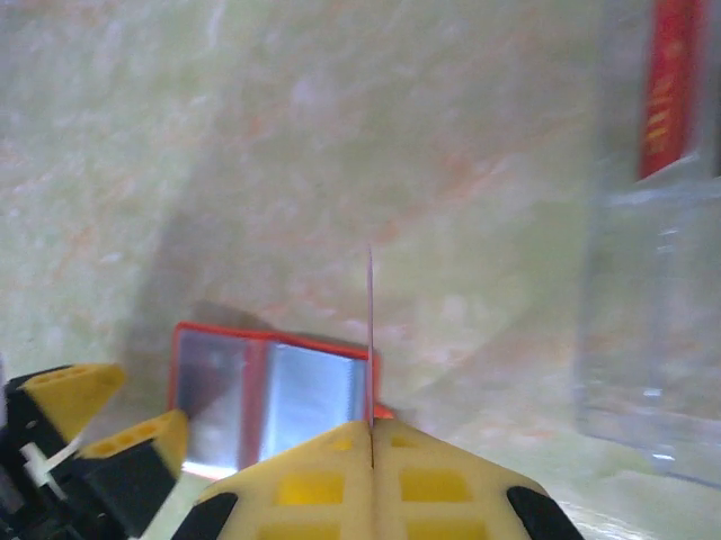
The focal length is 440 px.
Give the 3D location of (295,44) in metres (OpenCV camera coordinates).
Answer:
(-0.043, -0.145, 0.279)

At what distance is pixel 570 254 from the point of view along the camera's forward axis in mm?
208

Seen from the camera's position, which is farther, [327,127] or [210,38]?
[210,38]

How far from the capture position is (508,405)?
221mm

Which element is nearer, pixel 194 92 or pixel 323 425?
pixel 323 425

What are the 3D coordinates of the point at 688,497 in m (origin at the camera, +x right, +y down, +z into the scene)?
(0.140, 0.098, 0.187)

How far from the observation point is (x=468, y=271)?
230 millimetres

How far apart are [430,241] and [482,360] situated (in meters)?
0.068

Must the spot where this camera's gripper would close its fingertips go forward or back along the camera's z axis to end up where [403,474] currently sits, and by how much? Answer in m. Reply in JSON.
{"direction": "back", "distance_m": 0.022}

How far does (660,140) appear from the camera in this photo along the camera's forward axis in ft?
0.555

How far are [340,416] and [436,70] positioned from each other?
0.664 ft

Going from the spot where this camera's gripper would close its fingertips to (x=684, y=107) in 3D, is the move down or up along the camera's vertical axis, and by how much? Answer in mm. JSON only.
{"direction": "up", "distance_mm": 96}

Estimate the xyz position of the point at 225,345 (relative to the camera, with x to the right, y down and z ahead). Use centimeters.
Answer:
(-9.0, 4.9, 28.6)

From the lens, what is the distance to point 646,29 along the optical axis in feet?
0.631

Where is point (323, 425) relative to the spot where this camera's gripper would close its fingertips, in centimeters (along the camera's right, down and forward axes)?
(-2.5, 5.6, 16.8)

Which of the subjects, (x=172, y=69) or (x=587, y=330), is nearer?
(x=587, y=330)

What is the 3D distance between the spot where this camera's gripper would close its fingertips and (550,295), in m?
0.151

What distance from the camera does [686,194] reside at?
186mm

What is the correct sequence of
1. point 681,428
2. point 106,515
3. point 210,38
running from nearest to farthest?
1. point 681,428
2. point 106,515
3. point 210,38

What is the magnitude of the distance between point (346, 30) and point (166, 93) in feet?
0.517

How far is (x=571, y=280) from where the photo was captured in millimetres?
208

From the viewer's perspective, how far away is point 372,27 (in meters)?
0.254

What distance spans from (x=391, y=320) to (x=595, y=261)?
10.8cm

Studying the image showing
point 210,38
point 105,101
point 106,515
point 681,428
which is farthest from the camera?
point 105,101

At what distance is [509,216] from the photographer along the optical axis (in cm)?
22.0

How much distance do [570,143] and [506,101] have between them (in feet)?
0.127

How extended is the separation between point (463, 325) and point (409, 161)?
3.74 inches
